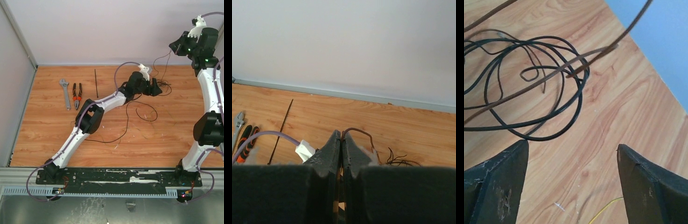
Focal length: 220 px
Quick check: how far is the surface at 529,219 from the surface at 505,101? A rough figure will do.
Roughly 11 centimeters.
What's the straight distance from the surface at 597,153 over to the surface at 465,181? A rough figure will do.
Roughly 19 centimeters.
Quick one: depth of the surface at 642,115? A rough figure will do.
Roughly 33 centimeters.
How far is the surface at 529,219 from me, looking through this camera? A rough figure will do.
Roughly 19 centimeters.
camera-to-surface at 618,179 minus camera-to-surface at 465,181? A rough figure will do.
Roughly 19 centimeters.
Camera distance of the surface at 597,153? A rough figure will do.
Roughly 26 centimeters.
What's the depth to the surface at 505,101? A rough figure will do.
Roughly 21 centimeters.
